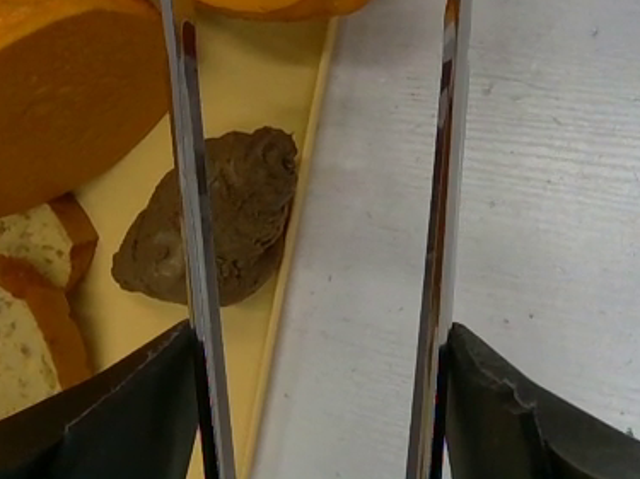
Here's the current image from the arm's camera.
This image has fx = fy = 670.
**Estimate the camera's range to the point at x=246, y=33.
(a) 31 cm
(b) 56 cm**
(a)

**Which lies at a shorter distance from the camera: the point at x=623, y=457 or the point at x=221, y=140?
(a) the point at x=623, y=457
(b) the point at x=221, y=140**
(a)

**At what distance from the camera does the point at x=420, y=45 appear?
(a) 29 cm
(b) 15 cm
(c) 54 cm**
(a)

**How far away does the point at x=599, y=80 sit from the point where this was shot?
(a) 27 cm
(b) 53 cm**
(a)

